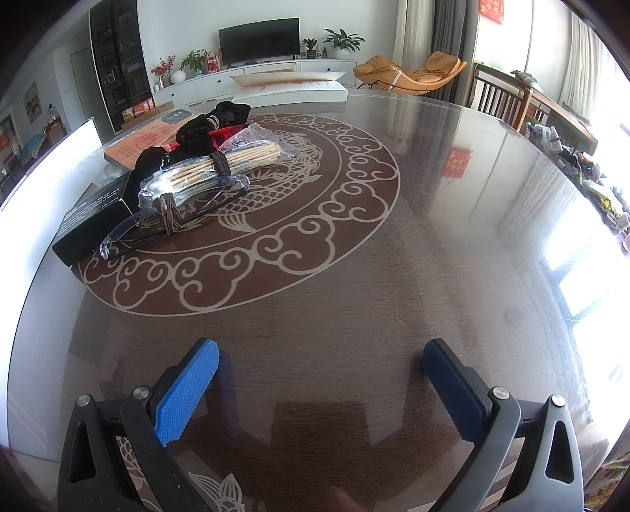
### Does the spot at [422, 446] or the spot at [470, 215] sit farther from the camera? Use a full sentence.
Comparing the spot at [422, 446] with the spot at [470, 215], the object at greater depth is the spot at [470, 215].

### Looking at this photo, is the spot at [445, 363] or the spot at [402, 186] farther from where the picture was taken? Use a full sentence.
Of the spot at [445, 363] and the spot at [402, 186], the one farther from the camera is the spot at [402, 186].

### How far from the spot at [422, 446] is the spot at [402, 186] (inches)? A rough figure will do. Use a full sentence.
In the real scene, the spot at [402, 186] and the spot at [422, 446] are separated by 8 in, point to point.

### whats closer to the camera the spot at [133, 255] or the spot at [440, 352]
Use a full sentence.
In this photo, of the spot at [133, 255] and the spot at [440, 352], the one closer to the camera is the spot at [440, 352].

### Estimate depth: the spot at [420, 138]. Report lengths in inches. A rough figure will do. Use a full sentence.
From the lens, the spot at [420, 138] is about 10 in away.

### Distance from the spot at [420, 138] to the spot at [445, 363] (inches)? A rough figure will do. Use a full sentence.
The real-world distance between the spot at [445, 363] and the spot at [420, 138] is approximately 11 in.

### Quick check: how far is the spot at [133, 255] from the spot at [470, 215] (inches)? A rough figure will do. Use a full sentence.
The spot at [133, 255] and the spot at [470, 215] sit about 11 in from each other.

